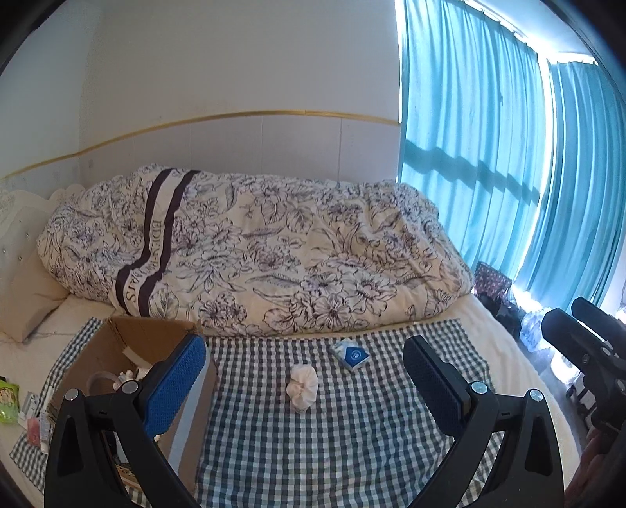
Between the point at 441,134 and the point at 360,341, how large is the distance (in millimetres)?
1364

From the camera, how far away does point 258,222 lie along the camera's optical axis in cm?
75.4

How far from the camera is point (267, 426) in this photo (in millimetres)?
345

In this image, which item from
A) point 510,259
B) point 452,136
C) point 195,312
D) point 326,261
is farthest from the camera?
point 510,259

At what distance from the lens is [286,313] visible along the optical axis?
0.531m

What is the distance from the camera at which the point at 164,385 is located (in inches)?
2.74

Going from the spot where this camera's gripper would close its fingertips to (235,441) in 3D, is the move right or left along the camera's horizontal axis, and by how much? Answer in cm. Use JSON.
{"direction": "left", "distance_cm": 11.2}

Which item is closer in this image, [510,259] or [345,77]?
[345,77]

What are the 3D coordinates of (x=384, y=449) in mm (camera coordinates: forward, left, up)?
(295, -131, -294)

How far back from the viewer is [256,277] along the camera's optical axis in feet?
1.970

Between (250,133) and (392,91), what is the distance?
2.600 ft

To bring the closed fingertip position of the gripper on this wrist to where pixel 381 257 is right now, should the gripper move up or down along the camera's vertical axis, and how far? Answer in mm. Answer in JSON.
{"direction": "up", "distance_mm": 63}

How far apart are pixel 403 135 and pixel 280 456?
1.459m

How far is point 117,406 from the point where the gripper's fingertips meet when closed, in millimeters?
100

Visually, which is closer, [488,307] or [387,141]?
[387,141]

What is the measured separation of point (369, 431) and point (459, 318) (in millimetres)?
422

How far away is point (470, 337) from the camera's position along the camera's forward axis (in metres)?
0.494

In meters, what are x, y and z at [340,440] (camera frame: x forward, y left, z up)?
(0.322, -0.061, -0.285)

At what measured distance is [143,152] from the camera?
1.040m

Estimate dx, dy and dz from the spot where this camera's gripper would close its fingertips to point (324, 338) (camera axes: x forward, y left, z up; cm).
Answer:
(40.1, -4.9, -12.4)

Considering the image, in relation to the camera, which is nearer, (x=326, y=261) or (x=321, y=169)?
(x=326, y=261)

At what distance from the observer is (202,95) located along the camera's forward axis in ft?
3.105

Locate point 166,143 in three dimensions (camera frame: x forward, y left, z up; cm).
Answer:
(103.7, 74.6, 68.0)

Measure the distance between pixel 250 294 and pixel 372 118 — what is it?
1.085m

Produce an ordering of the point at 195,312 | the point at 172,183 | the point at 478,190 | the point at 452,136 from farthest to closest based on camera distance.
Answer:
the point at 478,190 > the point at 452,136 > the point at 172,183 > the point at 195,312

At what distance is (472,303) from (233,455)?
74.6 centimetres

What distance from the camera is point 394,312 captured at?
53.8 cm
